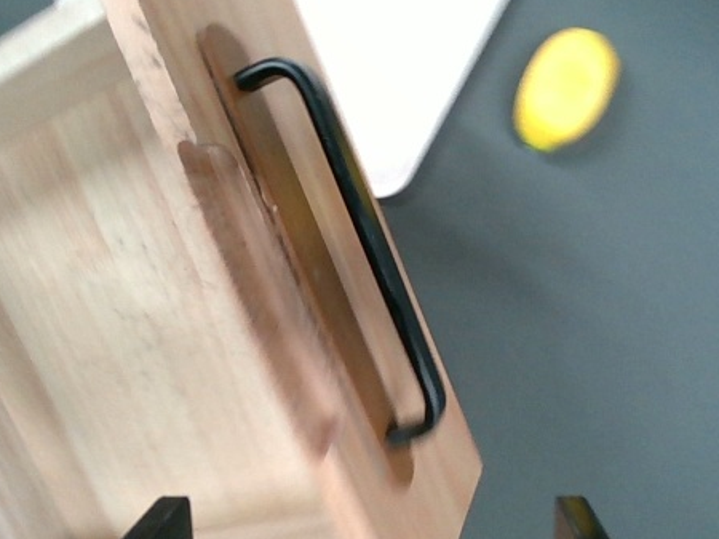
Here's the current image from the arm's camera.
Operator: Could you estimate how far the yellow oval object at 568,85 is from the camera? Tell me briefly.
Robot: Depth: 418 mm.
